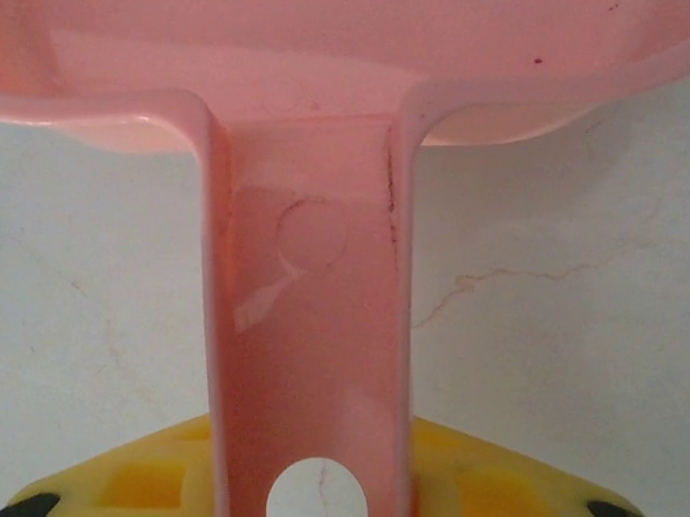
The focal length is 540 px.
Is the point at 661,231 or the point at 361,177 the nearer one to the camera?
the point at 361,177

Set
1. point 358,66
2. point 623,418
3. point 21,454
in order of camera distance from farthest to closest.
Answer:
point 21,454 → point 623,418 → point 358,66

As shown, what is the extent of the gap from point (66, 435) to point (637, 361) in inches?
6.52

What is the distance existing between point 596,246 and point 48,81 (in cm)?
12.2

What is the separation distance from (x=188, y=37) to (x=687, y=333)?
0.12 m

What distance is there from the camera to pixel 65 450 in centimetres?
17.0

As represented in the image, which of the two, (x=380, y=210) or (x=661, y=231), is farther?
(x=661, y=231)

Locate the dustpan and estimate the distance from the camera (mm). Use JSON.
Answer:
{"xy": [290, 13], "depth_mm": 103}

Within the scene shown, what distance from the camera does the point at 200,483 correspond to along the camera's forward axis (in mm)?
66

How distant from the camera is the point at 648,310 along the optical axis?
125 mm

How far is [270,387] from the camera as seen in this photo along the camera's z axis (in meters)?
0.07

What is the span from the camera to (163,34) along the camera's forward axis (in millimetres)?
101

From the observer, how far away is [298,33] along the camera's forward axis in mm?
103

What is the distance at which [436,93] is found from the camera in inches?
2.49

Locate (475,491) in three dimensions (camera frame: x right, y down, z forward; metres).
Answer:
(0.016, 0.029, 0.070)

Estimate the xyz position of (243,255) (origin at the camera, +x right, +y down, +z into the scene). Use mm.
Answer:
(-13, 0, 68)

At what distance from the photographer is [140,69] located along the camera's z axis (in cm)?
10.1

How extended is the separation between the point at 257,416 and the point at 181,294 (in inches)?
3.89
